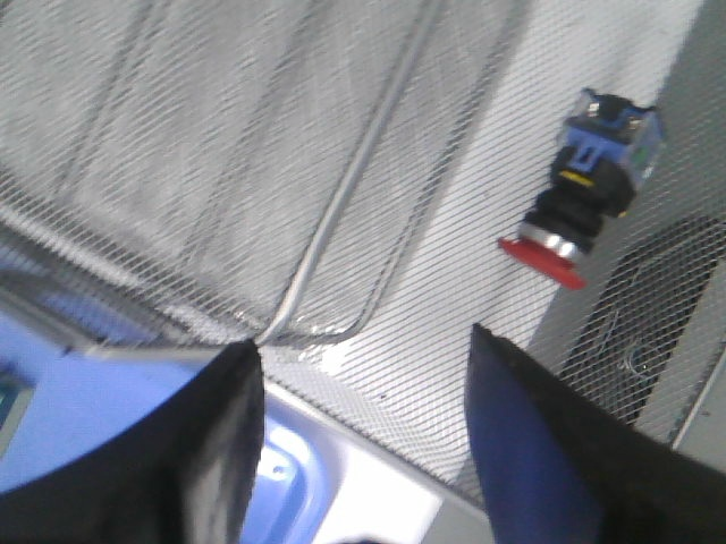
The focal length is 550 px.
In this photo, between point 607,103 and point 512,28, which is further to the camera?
point 512,28

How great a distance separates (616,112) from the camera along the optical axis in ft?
0.686

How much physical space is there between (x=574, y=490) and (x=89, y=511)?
57 mm

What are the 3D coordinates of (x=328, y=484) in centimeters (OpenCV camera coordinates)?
(-2.1, 13.9, 32.7)

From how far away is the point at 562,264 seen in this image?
8.46 inches

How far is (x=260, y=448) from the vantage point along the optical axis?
0.115 m

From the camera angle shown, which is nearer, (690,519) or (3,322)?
(690,519)

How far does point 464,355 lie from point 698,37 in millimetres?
231

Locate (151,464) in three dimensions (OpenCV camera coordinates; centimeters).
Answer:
(-2.7, 2.7, 7.0)

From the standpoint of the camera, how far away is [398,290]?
1.144 ft

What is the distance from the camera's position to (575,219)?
212 millimetres

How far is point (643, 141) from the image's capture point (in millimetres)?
210

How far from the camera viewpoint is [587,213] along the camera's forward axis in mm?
213

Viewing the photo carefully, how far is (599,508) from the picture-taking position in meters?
0.064

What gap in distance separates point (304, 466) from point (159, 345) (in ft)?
0.562

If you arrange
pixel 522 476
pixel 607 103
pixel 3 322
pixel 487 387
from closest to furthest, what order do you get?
pixel 522 476 < pixel 487 387 < pixel 607 103 < pixel 3 322

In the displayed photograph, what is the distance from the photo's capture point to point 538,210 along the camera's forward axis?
22.0 centimetres

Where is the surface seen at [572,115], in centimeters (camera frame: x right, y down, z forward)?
(8.2, -5.2, 22.1)

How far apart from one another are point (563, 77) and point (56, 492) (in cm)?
33.7

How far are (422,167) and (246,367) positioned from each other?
0.835 feet

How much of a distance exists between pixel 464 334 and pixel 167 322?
179mm

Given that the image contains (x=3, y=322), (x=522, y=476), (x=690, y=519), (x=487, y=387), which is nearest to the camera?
(x=690, y=519)

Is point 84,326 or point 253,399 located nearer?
point 253,399
